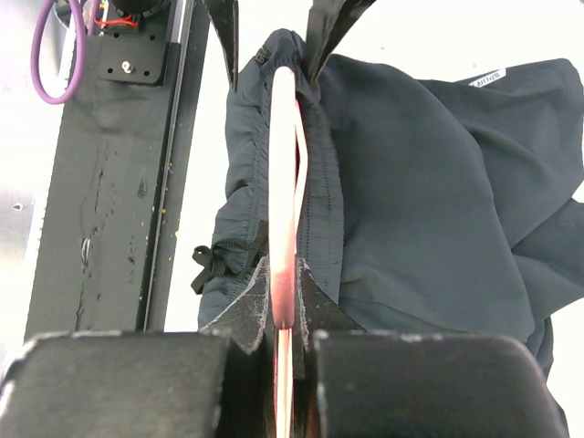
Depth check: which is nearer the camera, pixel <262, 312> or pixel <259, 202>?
Pixel <262, 312>
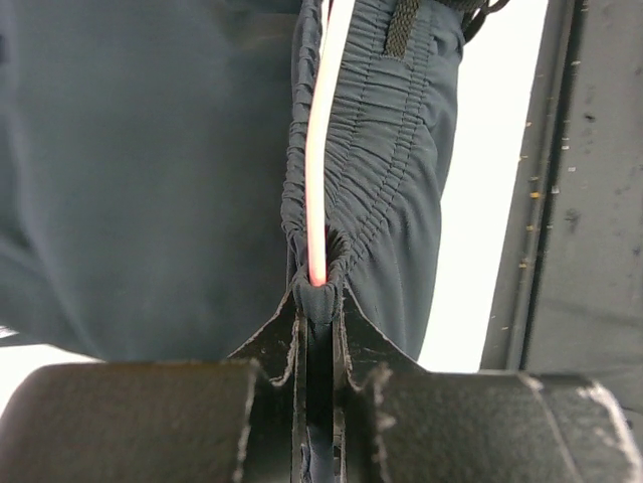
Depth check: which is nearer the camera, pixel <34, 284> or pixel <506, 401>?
Pixel <506, 401>
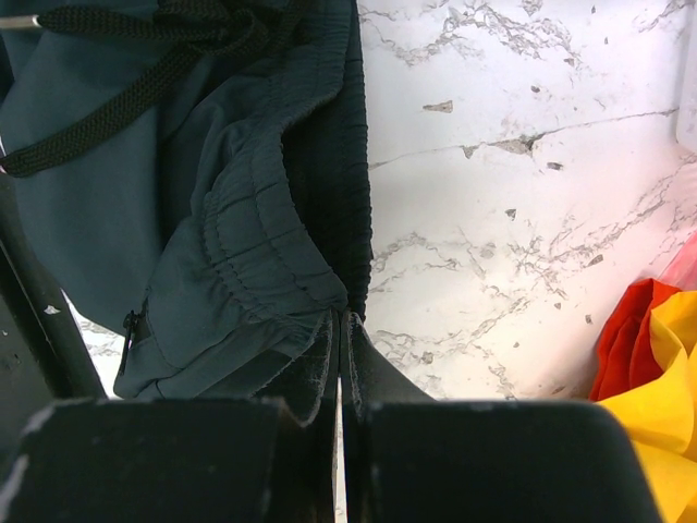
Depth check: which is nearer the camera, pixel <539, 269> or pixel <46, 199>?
Pixel <46, 199>
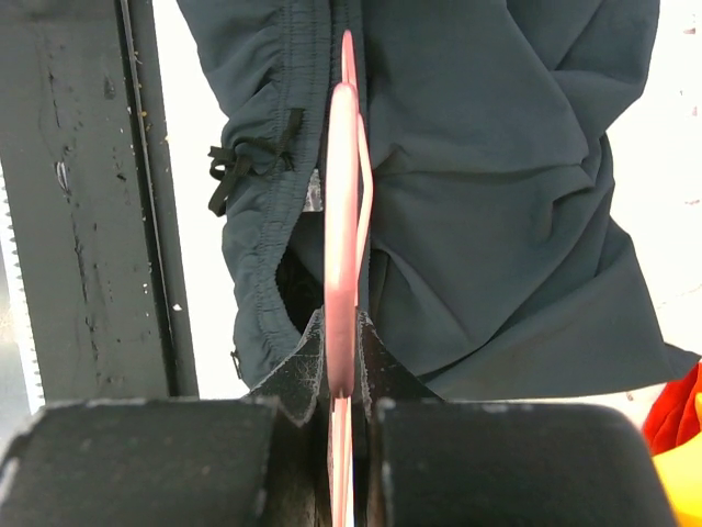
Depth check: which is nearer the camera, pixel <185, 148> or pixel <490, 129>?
Pixel <490, 129>
